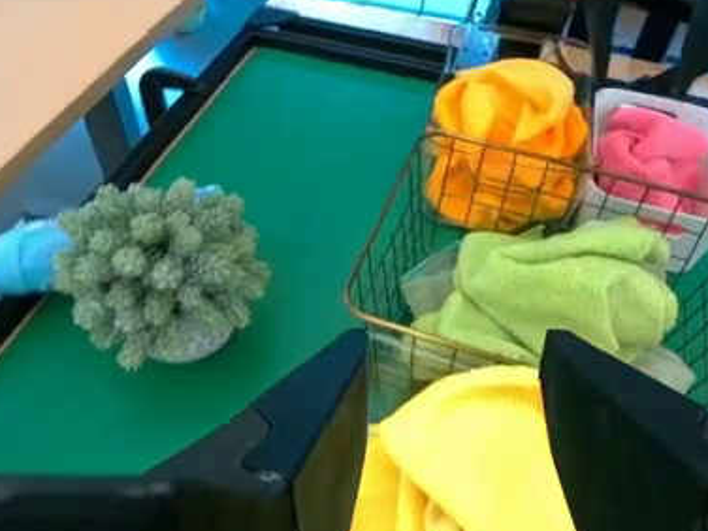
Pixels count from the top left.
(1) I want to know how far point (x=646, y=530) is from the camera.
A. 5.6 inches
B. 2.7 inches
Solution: B
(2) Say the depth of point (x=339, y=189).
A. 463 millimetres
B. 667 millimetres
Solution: B
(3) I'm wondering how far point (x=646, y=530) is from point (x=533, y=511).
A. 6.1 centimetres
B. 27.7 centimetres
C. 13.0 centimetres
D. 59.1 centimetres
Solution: B
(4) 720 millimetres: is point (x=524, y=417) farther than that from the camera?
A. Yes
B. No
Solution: B
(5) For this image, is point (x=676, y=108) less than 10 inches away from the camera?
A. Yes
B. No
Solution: B
